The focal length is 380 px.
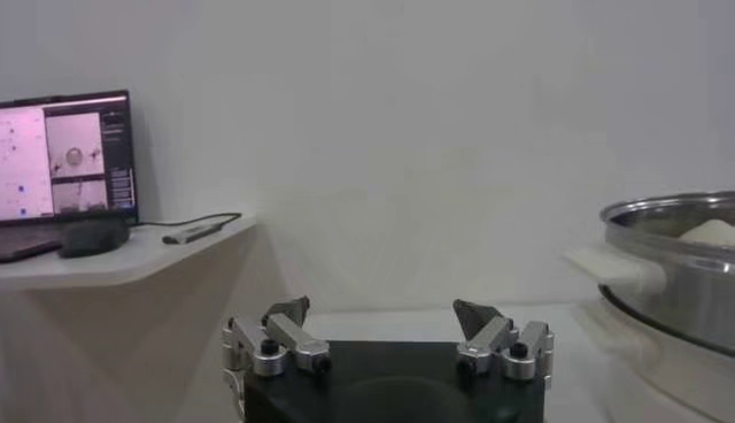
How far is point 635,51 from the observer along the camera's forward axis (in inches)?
24.22

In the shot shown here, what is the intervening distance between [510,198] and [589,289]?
8.52 inches

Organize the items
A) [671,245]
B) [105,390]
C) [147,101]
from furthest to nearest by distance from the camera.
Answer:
[105,390]
[147,101]
[671,245]

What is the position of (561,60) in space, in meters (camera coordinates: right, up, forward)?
(0.322, 0.256, 0.630)

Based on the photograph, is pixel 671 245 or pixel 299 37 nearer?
pixel 671 245

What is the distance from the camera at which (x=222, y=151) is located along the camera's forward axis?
0.721 m

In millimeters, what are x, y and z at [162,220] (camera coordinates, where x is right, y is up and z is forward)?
(-415, -14, 754)

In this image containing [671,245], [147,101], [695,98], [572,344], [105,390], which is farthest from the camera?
[105,390]

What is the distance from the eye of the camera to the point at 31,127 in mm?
729

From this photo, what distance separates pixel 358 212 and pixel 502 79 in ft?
1.118

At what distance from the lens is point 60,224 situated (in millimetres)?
722

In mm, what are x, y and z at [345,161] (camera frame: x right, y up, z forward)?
(-45, 95, 696)

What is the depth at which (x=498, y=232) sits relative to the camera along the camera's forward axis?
681 millimetres

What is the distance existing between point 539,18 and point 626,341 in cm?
53.6

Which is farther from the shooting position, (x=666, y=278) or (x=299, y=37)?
(x=299, y=37)

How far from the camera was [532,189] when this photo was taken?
0.664 meters

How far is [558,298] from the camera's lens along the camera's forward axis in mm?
681

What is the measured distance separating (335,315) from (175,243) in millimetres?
336

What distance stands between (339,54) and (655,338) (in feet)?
1.974

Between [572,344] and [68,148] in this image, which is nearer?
[572,344]

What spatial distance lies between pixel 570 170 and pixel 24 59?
1.064 metres

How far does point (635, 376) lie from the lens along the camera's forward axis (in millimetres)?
333

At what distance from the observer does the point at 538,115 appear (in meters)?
0.646
